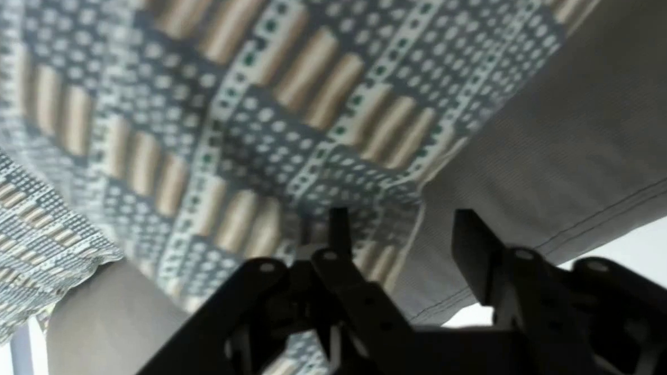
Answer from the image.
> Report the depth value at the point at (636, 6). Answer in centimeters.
25.0
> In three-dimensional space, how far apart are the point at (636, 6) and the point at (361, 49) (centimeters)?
21.3
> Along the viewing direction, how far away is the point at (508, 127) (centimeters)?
29.1
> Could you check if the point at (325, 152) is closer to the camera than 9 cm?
No
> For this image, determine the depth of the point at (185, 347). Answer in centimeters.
8.7
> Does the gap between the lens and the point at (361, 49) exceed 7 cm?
Yes
